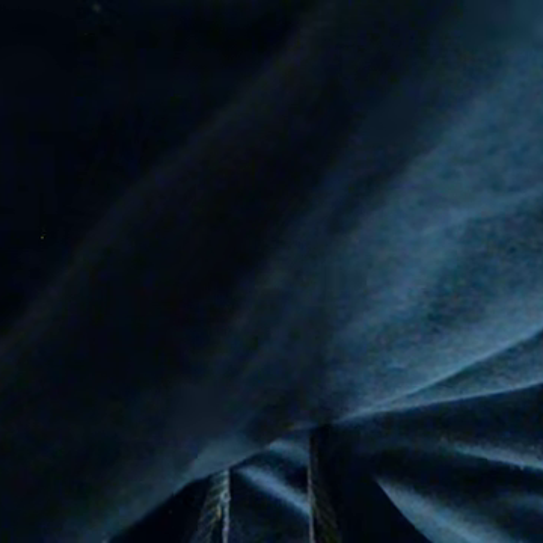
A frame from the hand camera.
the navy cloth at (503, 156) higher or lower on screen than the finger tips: higher
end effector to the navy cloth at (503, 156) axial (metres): 0.026
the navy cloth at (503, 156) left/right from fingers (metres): right by 0.046
